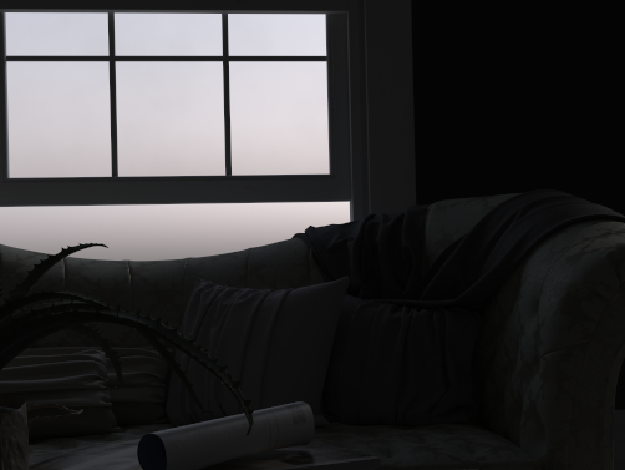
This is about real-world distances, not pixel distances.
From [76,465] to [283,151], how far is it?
3.06 m

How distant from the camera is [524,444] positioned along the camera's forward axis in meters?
2.80

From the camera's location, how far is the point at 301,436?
1.43m

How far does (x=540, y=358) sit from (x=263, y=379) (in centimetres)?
82

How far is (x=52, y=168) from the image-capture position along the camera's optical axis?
13.8ft

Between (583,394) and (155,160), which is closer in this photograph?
(583,394)

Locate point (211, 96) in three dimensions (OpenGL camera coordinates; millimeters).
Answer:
(-387, 528, -4266)

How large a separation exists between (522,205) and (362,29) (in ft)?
4.17

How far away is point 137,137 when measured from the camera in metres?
4.23

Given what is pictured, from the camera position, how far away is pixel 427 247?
351 centimetres

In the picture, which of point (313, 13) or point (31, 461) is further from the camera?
point (313, 13)

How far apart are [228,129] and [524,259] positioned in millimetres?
1549

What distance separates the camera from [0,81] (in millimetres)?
4176

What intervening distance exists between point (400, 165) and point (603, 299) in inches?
64.1

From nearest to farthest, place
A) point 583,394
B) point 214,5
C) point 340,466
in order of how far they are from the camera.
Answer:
point 340,466
point 583,394
point 214,5

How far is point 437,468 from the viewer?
265 cm

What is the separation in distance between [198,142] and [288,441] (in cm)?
294

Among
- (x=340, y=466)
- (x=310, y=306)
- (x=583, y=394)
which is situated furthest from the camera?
(x=310, y=306)

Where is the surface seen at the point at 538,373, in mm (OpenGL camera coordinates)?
(588, -360, -2844)

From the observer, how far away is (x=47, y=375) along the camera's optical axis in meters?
3.12

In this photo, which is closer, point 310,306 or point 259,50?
point 310,306

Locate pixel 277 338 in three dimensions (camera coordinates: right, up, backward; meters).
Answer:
(-0.10, -0.30, -3.20)

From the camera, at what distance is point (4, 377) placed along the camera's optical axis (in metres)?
3.06
